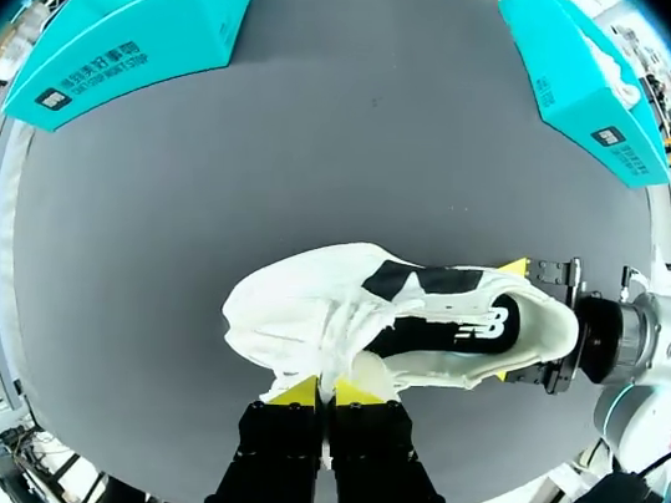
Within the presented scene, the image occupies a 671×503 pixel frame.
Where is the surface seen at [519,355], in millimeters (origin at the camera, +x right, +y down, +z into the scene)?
(166, 87, 179)

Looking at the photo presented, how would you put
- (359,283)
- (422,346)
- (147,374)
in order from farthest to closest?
1. (147,374)
2. (422,346)
3. (359,283)

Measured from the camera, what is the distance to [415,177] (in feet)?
0.801

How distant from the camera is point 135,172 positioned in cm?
22.4

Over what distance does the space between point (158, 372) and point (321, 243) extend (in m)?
0.238

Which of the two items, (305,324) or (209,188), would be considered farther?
(209,188)

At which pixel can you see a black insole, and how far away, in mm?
(448, 333), 205 mm

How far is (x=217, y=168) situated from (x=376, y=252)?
6.77 inches

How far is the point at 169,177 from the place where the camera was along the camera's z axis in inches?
8.95

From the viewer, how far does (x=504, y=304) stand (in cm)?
21.1

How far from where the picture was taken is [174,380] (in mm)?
229

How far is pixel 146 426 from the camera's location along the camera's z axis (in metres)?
0.226

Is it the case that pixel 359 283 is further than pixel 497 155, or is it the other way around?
pixel 497 155

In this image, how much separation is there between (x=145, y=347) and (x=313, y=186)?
0.843 ft

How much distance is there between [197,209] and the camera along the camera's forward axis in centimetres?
23.0

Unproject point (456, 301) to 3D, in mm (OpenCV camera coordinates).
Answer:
(81, 32, 160)

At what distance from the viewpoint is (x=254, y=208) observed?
0.234m

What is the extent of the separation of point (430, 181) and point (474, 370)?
0.180m
